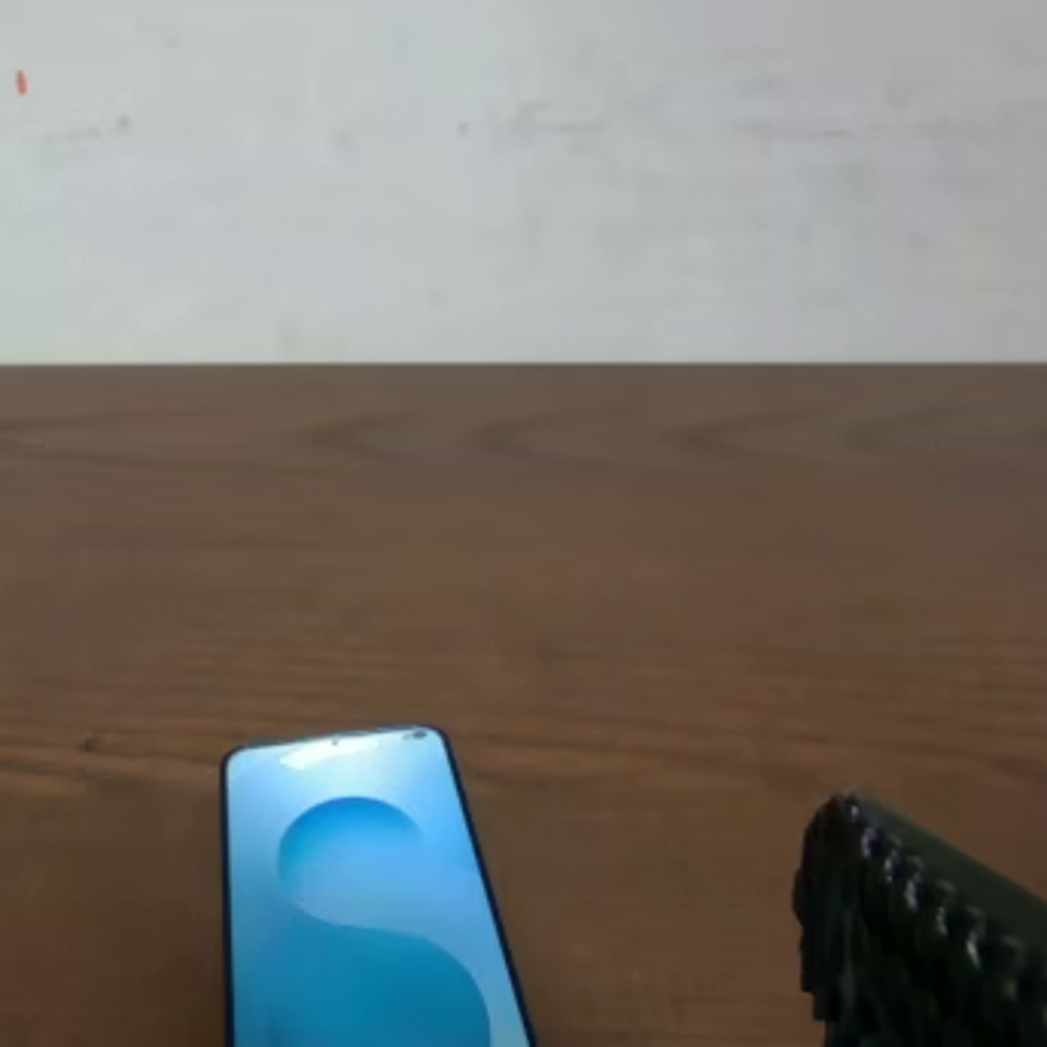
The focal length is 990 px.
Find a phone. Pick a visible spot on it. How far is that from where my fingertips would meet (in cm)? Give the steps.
Where the fingertips would meet: at (374, 850), depth ≈ 9.5 cm
Phone: at (366, 938), depth ≈ 26.4 cm
Forward = object depth − fingertip depth = 26.4 − 9.5 = 16.9 cm
Right of the fingertips ≈ -0.4 cm
Down from the fingertips ≈ 8.4 cm
Total distance = √(forward² + right² + down²) = √(16.9² + (-0.4)² + 8.4²) = 18.9 cm
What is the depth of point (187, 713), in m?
0.352
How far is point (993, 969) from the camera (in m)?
0.068
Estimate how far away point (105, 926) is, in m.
0.277
